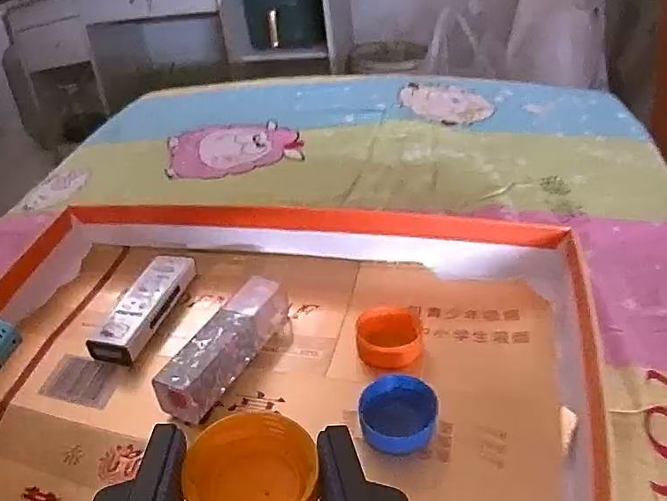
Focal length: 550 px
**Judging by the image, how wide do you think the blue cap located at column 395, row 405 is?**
30 mm

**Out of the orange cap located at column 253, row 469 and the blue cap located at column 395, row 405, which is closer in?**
the orange cap

